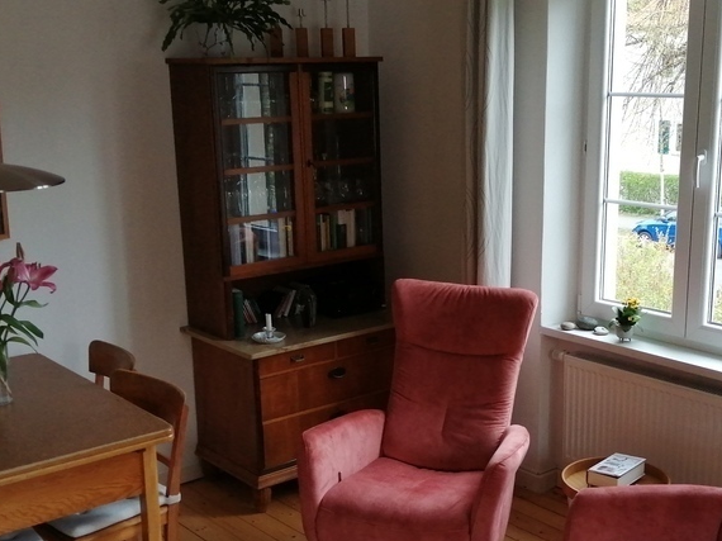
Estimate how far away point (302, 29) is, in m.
4.433
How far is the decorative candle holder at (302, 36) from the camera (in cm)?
426.0
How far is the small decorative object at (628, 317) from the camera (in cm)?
416.1
